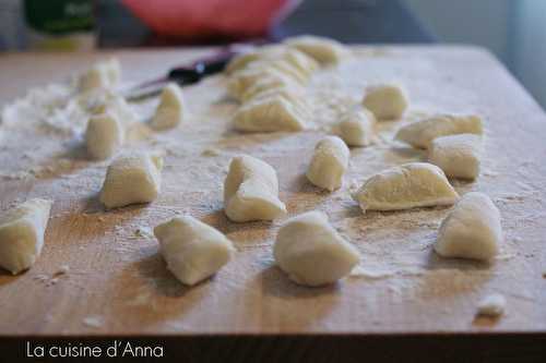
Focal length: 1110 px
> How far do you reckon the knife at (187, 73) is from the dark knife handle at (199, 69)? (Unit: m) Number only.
0.015
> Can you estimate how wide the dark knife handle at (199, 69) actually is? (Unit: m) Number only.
0.017
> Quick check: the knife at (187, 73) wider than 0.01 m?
yes
